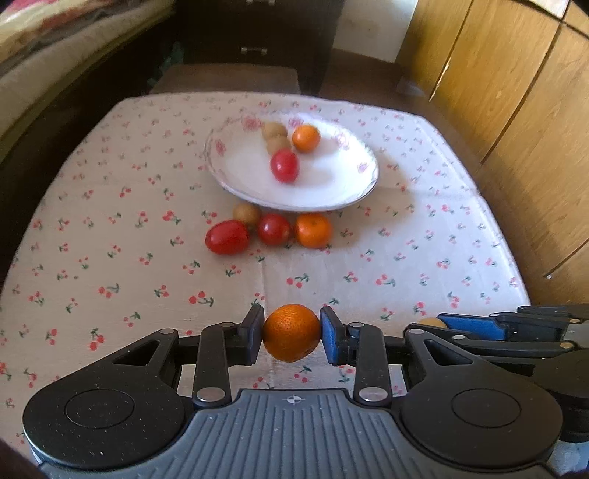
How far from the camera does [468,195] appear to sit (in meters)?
0.33

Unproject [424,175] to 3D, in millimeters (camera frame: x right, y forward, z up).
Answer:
(183, 346, 102)

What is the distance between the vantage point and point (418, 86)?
1.00m

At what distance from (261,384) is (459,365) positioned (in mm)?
143

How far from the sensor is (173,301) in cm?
19.7

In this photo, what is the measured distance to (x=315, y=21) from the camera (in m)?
0.71

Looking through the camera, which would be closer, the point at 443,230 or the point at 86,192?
the point at 86,192

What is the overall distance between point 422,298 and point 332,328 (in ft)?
0.53

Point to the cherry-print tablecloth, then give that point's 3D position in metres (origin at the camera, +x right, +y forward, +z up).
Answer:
(110, 258), at (-0.160, 0.203, -0.008)

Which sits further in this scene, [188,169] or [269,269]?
[188,169]

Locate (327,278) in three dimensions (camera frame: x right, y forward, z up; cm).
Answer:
(3.0, 23.4, -2.6)

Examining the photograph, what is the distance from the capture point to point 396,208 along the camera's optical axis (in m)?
0.30

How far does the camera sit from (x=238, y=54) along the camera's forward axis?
79.2cm

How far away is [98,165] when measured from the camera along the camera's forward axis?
0.26m

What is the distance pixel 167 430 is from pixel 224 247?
7.00 inches

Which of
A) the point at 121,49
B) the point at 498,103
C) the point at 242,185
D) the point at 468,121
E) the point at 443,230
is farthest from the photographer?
the point at 468,121

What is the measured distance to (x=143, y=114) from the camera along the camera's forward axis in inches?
13.45

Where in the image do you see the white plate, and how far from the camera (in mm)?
(331,192), 284 mm

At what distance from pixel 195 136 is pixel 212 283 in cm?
21.4
